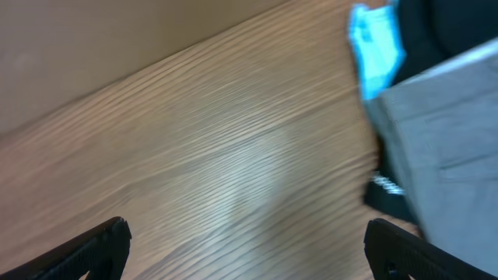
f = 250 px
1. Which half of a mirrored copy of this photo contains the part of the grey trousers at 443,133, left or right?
Left.
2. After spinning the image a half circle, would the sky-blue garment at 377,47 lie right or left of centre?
Left.
